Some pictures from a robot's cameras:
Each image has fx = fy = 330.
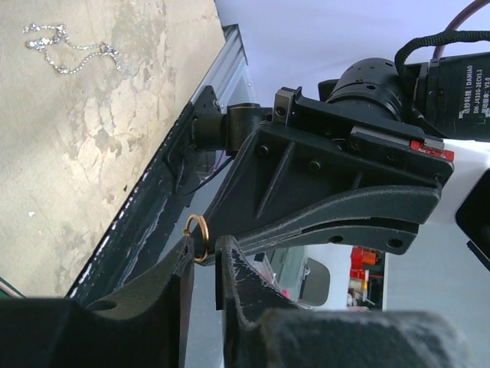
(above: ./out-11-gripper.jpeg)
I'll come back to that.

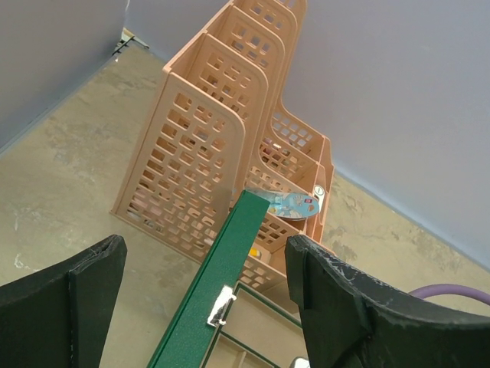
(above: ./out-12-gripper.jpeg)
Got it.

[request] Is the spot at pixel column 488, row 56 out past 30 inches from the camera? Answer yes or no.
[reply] no
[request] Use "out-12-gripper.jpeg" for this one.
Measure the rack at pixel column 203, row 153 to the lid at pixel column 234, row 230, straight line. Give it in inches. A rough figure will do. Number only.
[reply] 3
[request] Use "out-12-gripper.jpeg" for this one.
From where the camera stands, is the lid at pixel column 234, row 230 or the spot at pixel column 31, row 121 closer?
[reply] lid at pixel column 234, row 230
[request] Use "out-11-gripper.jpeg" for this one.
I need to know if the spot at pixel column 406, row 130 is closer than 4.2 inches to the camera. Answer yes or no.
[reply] no
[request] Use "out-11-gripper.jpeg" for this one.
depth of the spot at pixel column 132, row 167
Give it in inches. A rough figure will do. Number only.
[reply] 18
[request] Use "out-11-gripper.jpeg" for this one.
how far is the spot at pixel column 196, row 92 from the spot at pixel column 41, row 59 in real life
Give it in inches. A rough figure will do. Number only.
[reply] 12
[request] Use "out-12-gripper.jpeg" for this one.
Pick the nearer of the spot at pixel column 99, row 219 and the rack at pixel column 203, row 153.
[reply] rack at pixel column 203, row 153
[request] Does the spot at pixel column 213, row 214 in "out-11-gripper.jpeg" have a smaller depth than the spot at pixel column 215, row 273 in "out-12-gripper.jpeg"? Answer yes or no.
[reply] yes
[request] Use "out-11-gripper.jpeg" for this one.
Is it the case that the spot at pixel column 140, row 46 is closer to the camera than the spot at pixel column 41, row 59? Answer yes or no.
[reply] no
